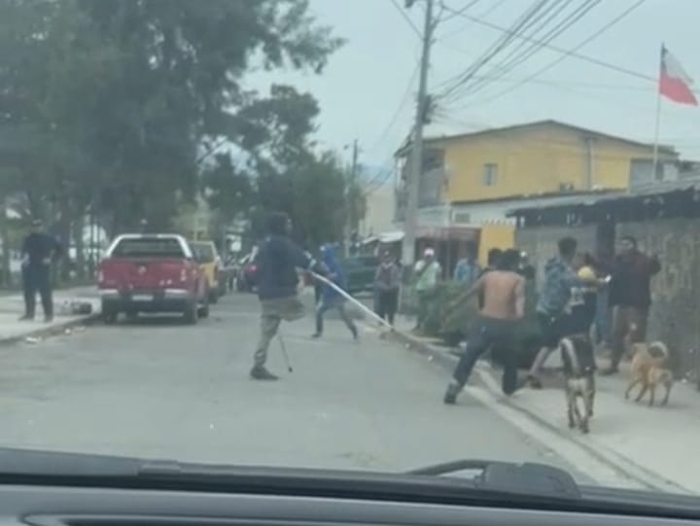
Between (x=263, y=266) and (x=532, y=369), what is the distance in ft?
11.0

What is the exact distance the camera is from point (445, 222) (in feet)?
187

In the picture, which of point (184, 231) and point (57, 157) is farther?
point (184, 231)

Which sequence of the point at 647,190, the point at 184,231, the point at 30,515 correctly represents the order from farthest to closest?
1. the point at 184,231
2. the point at 647,190
3. the point at 30,515

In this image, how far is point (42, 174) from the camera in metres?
49.7

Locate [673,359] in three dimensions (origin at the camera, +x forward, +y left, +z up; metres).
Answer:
(21.61, -4.02, -1.20)

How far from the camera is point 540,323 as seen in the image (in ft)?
64.8

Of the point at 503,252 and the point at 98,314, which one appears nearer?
the point at 503,252

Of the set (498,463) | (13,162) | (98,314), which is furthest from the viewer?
(13,162)

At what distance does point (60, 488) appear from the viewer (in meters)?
3.00

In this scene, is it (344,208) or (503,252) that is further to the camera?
(344,208)

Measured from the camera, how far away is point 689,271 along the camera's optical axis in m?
21.7

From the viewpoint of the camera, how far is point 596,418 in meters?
16.7

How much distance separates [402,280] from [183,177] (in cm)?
1560

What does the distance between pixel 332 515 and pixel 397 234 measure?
244ft

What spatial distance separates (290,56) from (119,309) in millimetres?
23262

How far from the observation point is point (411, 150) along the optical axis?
4969cm

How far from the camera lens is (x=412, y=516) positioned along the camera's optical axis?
296cm

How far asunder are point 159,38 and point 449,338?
93.2ft

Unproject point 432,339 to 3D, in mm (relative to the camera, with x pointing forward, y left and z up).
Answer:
(28906, -1366, -1277)

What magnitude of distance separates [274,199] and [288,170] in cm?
110

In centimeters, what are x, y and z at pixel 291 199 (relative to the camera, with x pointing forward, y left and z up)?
(5900, 200, 214)

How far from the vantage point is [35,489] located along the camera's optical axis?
2959 millimetres
